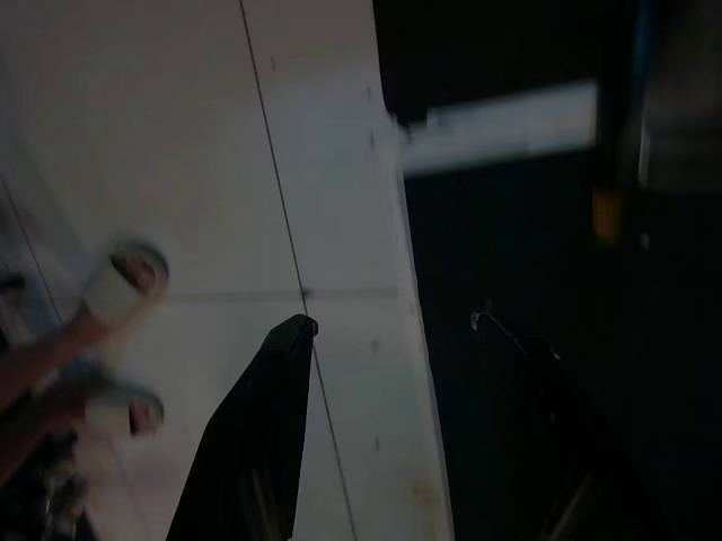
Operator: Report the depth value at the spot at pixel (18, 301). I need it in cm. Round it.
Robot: ~81cm
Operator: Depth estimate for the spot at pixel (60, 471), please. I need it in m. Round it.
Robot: ~0.85m
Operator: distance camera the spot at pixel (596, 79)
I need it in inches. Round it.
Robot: ~15in
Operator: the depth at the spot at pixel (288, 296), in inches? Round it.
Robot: ~24in
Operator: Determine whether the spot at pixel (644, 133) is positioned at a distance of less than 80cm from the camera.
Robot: yes
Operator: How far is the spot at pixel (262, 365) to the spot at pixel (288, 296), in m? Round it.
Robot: ~0.54m
